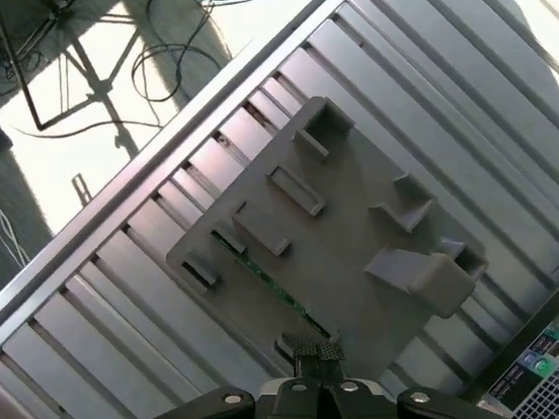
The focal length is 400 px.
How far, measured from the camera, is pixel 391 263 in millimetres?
313

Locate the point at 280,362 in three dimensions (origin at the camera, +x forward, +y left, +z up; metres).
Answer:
(0.354, -0.001, -0.135)

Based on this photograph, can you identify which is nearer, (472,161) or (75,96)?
(472,161)

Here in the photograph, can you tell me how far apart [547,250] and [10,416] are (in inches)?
20.39

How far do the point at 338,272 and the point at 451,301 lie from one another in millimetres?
144

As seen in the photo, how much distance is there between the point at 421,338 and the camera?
369mm

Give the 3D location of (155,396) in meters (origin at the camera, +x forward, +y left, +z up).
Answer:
(0.366, 0.112, -0.170)

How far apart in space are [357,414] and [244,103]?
0.319 metres

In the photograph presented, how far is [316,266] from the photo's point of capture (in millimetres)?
362

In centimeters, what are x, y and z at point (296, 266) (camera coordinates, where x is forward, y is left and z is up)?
(36.2, -1.5, -5.1)

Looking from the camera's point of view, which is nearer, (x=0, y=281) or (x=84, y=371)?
(x=84, y=371)

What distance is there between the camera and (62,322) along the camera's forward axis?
0.369m

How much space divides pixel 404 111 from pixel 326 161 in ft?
0.294

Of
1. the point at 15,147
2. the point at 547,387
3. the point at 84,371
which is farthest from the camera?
the point at 15,147

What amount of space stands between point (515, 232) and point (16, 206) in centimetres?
130.5

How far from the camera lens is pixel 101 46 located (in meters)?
1.205

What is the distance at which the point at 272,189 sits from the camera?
1.187 ft

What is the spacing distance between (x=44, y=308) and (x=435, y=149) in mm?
389

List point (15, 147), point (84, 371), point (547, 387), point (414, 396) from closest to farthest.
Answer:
point (414, 396) → point (547, 387) → point (84, 371) → point (15, 147)

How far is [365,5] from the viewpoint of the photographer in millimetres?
376

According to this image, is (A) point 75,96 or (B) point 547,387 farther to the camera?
(A) point 75,96

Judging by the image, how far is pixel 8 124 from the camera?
3.930ft

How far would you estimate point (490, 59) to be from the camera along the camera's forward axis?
1.226ft
